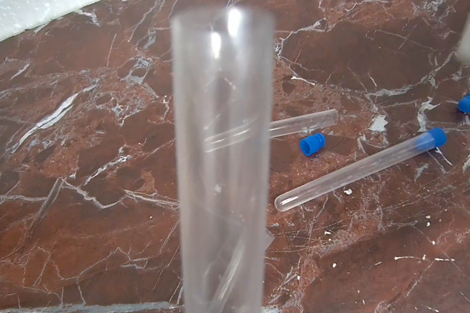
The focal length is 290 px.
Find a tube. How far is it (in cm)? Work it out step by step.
Position in the image: (431, 139)
Edge pixels: (275, 205), (445, 133)
Apparent size = √((445 - 275)² + (205 - 133)²) = 185 px
True size ≈ 16.0 cm
Depth = focal length · true size / apparent size = 290 · 16.0 / 185 = 25.1 cm
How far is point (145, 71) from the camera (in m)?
0.357
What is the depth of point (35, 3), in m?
0.446
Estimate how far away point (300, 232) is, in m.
0.247
